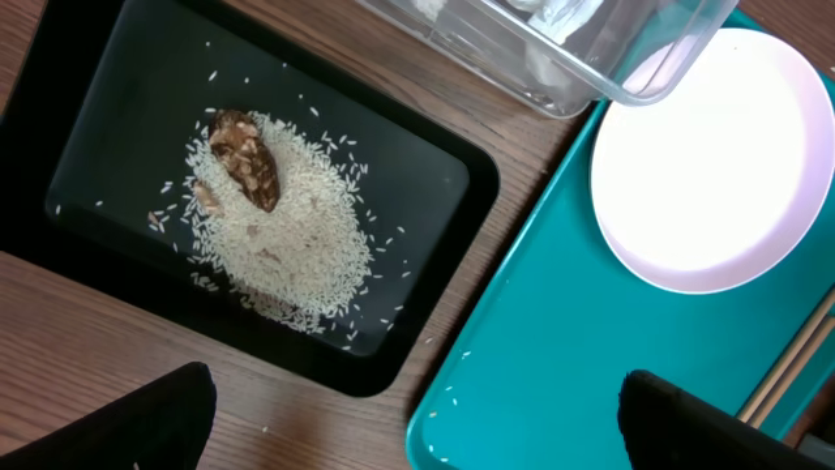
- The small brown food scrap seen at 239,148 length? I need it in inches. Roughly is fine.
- 3 inches
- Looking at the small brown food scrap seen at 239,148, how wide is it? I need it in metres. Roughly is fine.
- 0.03 metres
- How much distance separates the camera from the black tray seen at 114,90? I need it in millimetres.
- 265 millimetres
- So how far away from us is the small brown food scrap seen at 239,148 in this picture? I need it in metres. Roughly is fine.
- 0.26 metres
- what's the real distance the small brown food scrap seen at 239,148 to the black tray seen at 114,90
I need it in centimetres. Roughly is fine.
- 9 centimetres
